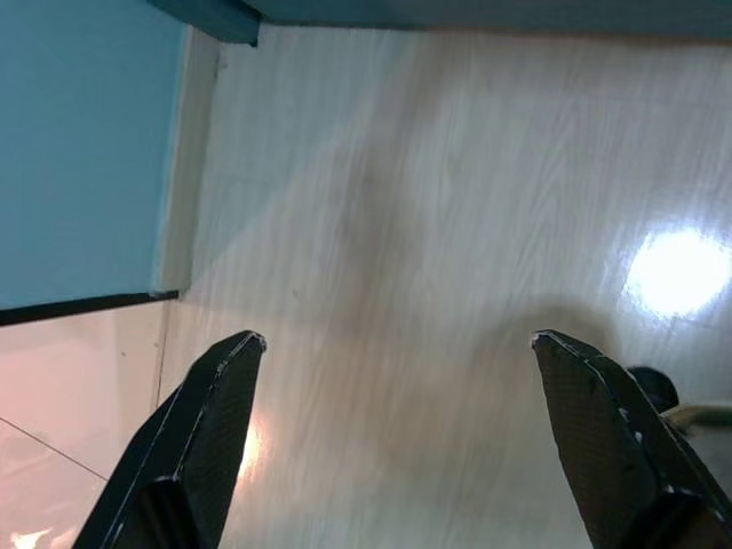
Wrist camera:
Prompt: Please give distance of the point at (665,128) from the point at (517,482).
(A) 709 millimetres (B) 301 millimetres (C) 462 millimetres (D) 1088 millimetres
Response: C

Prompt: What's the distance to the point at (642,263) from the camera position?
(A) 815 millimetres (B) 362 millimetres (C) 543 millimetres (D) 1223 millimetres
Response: C

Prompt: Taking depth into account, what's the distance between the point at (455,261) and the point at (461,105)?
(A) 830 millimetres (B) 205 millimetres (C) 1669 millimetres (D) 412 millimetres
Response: B

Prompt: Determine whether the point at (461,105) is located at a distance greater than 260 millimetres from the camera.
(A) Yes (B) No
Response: A

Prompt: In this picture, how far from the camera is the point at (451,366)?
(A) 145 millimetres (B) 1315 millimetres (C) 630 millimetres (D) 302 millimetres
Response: C

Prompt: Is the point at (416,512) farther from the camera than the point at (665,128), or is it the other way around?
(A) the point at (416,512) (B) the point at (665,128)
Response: A

